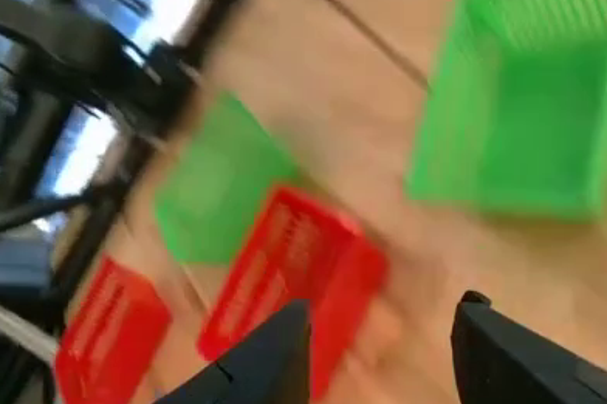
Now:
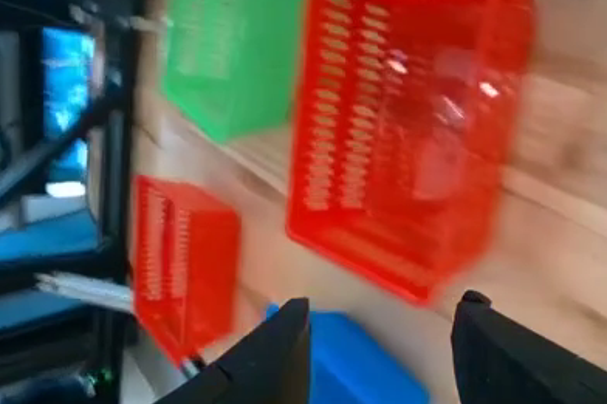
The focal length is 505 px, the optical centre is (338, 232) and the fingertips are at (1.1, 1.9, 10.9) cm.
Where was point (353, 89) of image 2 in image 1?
[279, 260]
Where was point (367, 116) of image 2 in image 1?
[282, 279]
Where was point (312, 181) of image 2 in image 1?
[230, 308]
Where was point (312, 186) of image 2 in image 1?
[228, 311]
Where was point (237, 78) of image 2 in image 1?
[210, 220]
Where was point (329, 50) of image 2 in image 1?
[272, 231]
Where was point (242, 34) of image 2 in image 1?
[223, 199]
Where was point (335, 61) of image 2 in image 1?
[274, 239]
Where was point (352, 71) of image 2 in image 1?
[281, 249]
